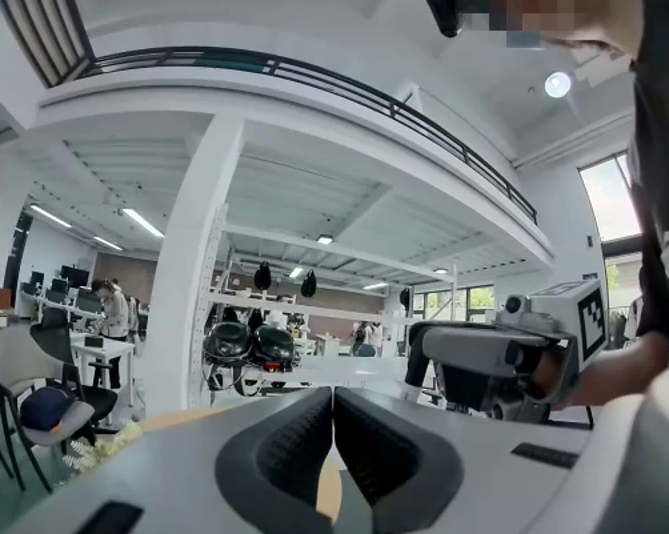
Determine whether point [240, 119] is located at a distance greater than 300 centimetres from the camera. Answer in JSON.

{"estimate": false}

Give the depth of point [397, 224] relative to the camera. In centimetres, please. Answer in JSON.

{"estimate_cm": 302.2}

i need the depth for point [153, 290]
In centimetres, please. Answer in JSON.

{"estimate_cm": 82.1}

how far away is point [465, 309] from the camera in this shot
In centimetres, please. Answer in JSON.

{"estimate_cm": 487.4}

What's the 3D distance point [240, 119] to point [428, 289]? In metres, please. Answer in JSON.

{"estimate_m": 6.039}

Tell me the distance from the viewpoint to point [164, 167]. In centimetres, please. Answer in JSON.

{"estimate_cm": 191.1}

